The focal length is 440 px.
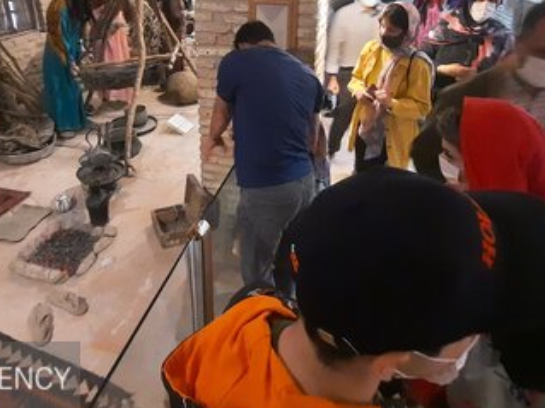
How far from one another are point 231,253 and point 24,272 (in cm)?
194

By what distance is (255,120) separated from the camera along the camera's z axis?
2.59 meters

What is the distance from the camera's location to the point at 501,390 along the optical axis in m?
1.49

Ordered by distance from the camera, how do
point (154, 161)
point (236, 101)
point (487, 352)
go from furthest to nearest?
point (154, 161)
point (236, 101)
point (487, 352)

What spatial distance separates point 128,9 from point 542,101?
418 centimetres

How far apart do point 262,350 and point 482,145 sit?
1032 millimetres

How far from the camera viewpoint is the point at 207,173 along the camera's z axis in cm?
442

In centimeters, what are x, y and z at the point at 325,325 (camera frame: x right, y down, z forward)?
(8, 20, 79)

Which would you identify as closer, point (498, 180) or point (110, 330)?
point (498, 180)

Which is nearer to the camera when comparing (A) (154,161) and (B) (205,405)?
(B) (205,405)

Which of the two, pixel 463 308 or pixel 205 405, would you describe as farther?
pixel 205 405

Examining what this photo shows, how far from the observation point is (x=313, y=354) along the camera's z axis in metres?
0.91

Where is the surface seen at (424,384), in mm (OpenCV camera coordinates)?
(499, 592, 1652)

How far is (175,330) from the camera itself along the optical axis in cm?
198

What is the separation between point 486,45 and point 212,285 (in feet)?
12.1

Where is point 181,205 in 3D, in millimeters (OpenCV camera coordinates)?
(-958, -10, 4461)

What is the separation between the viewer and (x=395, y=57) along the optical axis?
3.41 meters

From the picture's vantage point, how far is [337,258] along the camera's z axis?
715mm

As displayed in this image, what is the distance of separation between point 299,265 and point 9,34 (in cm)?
738

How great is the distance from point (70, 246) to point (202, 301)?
2257 mm

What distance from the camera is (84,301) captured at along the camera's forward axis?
11.2 feet

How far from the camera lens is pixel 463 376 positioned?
152 cm

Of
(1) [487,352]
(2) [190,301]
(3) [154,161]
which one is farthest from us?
(3) [154,161]
